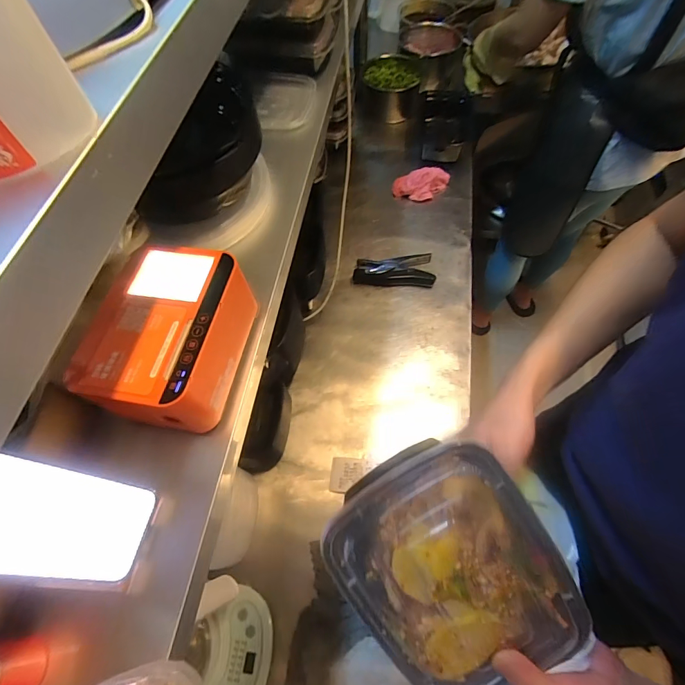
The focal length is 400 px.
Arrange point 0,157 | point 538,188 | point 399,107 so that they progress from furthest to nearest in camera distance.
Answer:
1. point 399,107
2. point 538,188
3. point 0,157

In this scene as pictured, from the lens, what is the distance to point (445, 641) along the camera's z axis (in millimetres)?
287

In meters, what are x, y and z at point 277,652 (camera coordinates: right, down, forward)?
(-0.094, 0.452, 0.580)

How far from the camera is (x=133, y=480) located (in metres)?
0.365

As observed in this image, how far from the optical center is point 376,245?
0.920 m

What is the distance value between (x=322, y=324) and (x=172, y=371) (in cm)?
48.4

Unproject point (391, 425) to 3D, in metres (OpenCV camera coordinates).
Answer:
(0.089, 0.149, 0.717)

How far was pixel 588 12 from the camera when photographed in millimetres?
700

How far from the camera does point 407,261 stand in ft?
2.857

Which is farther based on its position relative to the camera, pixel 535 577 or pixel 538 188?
pixel 538 188

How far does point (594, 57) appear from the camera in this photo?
745mm

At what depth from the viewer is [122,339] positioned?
37.1 cm

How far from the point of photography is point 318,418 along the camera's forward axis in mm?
723

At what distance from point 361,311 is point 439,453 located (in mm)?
578

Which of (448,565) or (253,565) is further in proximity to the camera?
(253,565)

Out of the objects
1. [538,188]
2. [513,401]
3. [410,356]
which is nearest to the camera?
[513,401]

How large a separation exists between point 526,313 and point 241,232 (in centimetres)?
153.2

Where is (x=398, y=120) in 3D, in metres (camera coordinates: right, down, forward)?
(0.161, -0.633, 1.135)

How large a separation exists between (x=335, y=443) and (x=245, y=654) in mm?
318

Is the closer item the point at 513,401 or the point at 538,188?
the point at 513,401

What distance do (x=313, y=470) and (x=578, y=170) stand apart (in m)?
0.898

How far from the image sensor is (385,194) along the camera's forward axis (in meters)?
0.989

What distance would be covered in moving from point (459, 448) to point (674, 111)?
95.3 cm
